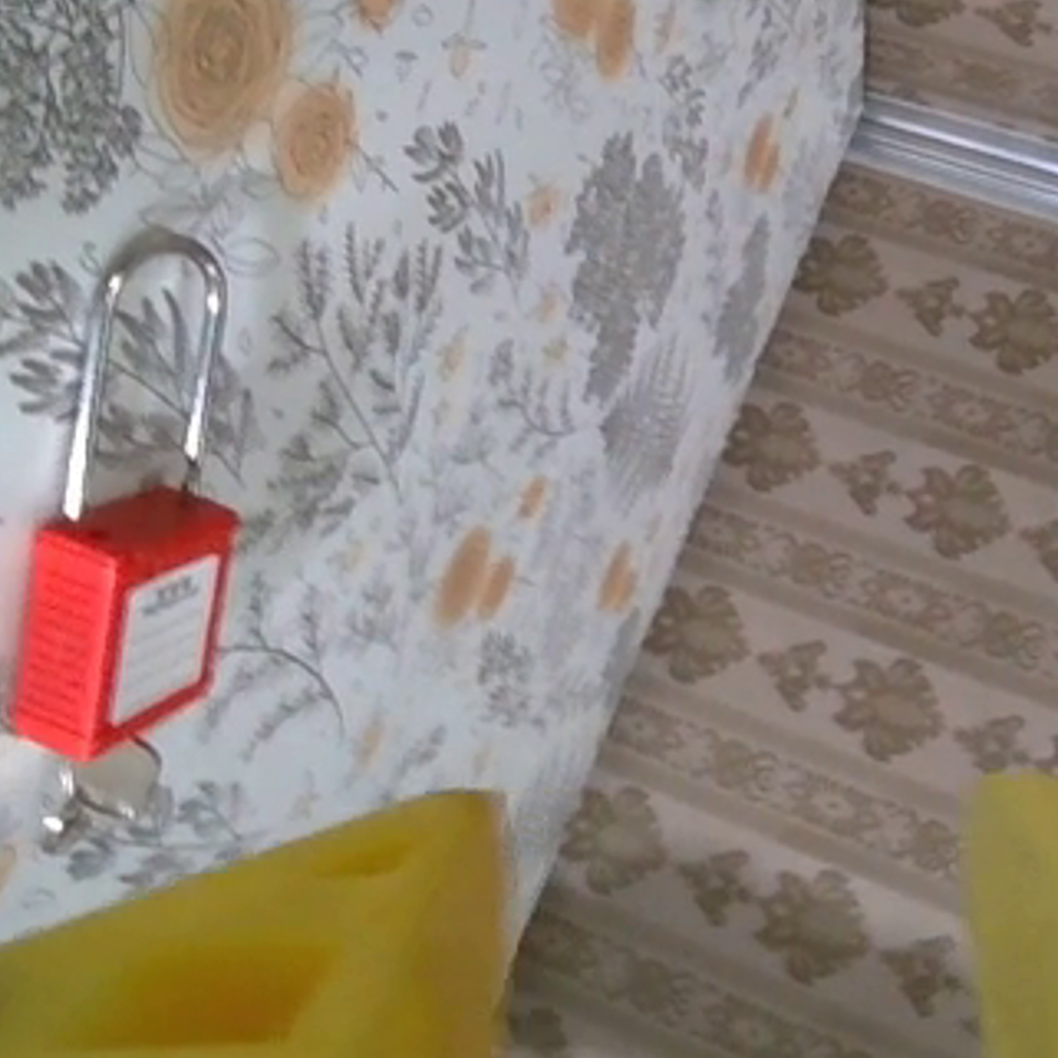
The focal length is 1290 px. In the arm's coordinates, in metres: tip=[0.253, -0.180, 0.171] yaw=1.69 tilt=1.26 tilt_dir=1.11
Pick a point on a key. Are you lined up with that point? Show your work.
Key: at (103, 792)
Where the gripper would land if it went straight down: left of the image
Error right in the image ~ 0.001 m
Error up in the image ~ -0.180 m
Image right, in the arm's axes = (cos(yaw), sin(yaw)) = (cos(1.69), sin(1.69)) = (-0.119, 0.993)
Image up, in the arm's axes = (-sin(yaw), cos(yaw)) = (-0.993, -0.119)
Move = error right * image right + error up * image up = 0.001 * (-0.119, 0.993) + (-0.180) * (-0.993, -0.119) = (0.179, 0.022) m
Target = tip + move = (0.253, -0.180) + (0.179, 0.022) = (0.432, -0.158) m
Length of the move = sqrt(0.179**2 + 0.022**2) = 0.180 m
Lined up (within 0.02 m)? 0.180 >= 0.02, so no
